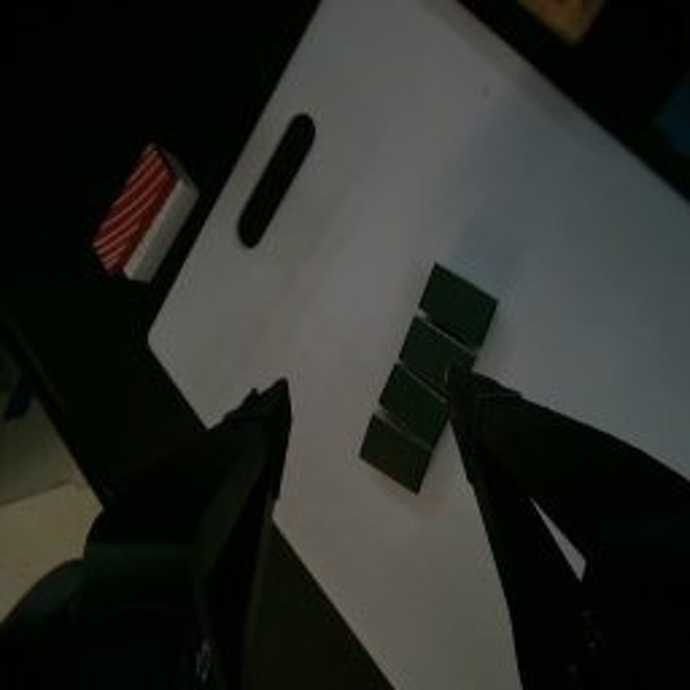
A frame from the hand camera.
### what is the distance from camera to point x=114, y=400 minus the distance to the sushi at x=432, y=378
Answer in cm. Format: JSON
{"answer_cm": 9.1}

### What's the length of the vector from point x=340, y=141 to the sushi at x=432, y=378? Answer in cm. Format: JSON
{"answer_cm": 13.4}

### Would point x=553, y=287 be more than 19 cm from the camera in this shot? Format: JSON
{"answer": true}

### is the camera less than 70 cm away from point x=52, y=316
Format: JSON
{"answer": true}

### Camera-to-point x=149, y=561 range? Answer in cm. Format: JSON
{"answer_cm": 7.0}

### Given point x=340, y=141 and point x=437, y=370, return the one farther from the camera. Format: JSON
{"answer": "point x=340, y=141"}

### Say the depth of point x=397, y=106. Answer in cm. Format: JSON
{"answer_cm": 27.2}

